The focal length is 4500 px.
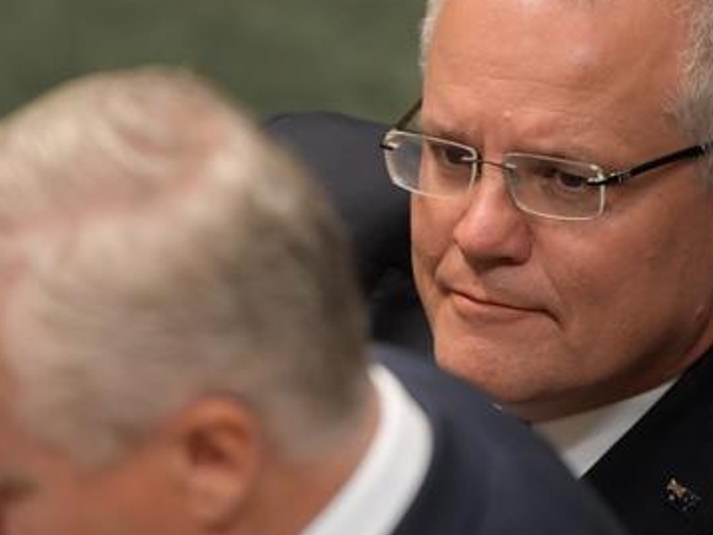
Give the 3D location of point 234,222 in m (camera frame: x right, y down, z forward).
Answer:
(-0.07, -0.03, 2.77)

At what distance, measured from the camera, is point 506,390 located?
14.8ft

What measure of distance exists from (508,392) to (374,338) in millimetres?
611

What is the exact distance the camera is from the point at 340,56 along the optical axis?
907 cm

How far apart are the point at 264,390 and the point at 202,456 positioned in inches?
2.4

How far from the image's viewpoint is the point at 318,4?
9301 millimetres

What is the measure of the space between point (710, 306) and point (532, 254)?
239 millimetres

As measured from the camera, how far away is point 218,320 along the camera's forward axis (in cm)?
276

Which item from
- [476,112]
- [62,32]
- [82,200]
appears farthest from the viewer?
[62,32]

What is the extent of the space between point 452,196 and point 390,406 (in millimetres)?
1387

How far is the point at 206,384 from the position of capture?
9.17ft

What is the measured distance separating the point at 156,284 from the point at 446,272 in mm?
1838

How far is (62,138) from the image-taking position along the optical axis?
111 inches

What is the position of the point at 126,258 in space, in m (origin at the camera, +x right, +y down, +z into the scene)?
(-0.14, -0.01, 2.72)

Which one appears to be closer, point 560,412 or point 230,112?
point 230,112

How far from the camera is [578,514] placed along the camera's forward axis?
3398 mm

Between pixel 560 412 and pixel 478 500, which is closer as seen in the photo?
pixel 478 500

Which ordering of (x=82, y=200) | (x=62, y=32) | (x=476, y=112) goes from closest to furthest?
(x=82, y=200)
(x=476, y=112)
(x=62, y=32)

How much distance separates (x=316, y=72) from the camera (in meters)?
9.01

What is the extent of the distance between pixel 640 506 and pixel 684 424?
0.10 m

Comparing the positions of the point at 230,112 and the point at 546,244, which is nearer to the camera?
the point at 230,112

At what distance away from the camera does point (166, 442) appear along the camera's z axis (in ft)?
9.26

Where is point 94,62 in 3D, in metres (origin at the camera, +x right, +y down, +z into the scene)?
(-0.52, -0.41, 8.95)
